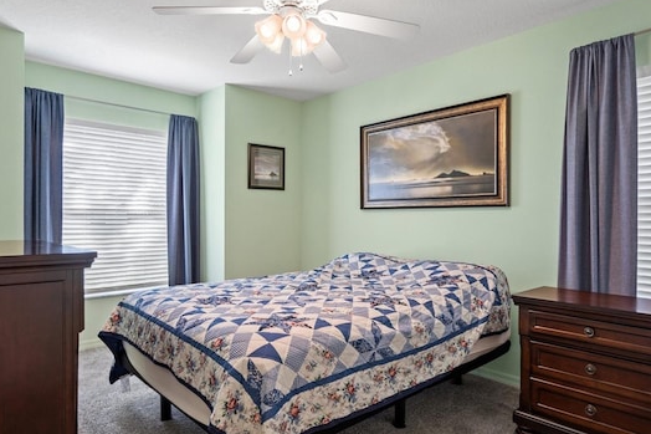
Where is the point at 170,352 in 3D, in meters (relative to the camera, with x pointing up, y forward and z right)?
(-0.68, 2.06, -0.77)

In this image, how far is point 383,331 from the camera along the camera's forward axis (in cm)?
209

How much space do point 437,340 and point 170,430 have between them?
64.5 inches

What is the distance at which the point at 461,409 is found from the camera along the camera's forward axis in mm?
2636

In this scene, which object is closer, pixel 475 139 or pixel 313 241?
pixel 475 139

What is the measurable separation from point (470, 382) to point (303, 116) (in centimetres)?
338

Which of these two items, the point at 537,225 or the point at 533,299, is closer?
the point at 533,299

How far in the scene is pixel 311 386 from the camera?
1723 mm

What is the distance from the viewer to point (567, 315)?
7.02 ft

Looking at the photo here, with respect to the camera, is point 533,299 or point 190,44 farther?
point 190,44

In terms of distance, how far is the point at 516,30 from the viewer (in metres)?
3.05

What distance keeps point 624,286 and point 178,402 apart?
258 centimetres

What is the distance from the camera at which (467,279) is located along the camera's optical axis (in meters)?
2.81

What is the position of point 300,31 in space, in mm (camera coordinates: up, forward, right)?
(961, 2187, -130)

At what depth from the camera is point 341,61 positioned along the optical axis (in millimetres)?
2624

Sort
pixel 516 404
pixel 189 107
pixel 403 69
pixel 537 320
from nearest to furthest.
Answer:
pixel 537 320 → pixel 516 404 → pixel 403 69 → pixel 189 107

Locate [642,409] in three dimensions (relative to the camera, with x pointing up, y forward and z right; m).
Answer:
(-0.90, 1.87, 1.49)

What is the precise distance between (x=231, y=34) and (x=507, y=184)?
2.35 metres

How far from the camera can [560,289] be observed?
259cm

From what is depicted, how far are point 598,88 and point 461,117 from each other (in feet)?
3.33

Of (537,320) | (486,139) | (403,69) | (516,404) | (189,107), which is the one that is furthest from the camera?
(189,107)

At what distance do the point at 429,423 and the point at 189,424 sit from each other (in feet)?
4.74

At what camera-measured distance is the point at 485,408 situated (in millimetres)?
2653
